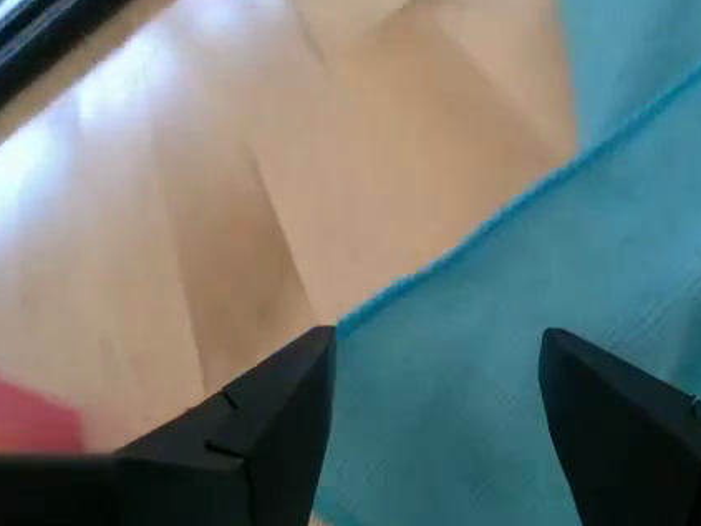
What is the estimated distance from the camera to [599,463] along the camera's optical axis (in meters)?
0.077

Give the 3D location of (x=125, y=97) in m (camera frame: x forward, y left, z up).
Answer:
(0.314, 0.127, 0.094)

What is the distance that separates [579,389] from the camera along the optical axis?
83 mm

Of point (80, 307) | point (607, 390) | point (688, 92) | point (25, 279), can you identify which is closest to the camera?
point (607, 390)

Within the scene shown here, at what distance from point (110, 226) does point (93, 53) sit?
0.164 meters

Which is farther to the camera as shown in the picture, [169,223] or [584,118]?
[169,223]

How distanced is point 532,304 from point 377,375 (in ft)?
0.160

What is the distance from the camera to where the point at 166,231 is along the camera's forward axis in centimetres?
24.0

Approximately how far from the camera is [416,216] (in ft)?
0.580

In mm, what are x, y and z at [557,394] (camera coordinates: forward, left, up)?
(91, -36, -23)

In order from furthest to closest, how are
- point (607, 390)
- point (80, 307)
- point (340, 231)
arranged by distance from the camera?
point (80, 307), point (340, 231), point (607, 390)

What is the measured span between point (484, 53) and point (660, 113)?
70 millimetres

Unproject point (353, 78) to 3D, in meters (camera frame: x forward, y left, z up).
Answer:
(0.222, -0.002, 0.076)

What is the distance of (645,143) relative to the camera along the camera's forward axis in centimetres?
14.4

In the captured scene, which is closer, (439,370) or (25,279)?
(439,370)

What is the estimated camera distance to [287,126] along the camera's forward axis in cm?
23.0

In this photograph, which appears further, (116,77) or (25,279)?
(116,77)

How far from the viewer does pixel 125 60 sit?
0.334 meters

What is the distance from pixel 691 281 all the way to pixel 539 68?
9.2 centimetres

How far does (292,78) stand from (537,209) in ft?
0.453

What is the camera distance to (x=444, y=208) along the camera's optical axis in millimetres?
172

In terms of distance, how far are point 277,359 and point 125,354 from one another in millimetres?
153

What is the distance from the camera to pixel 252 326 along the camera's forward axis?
0.631ft
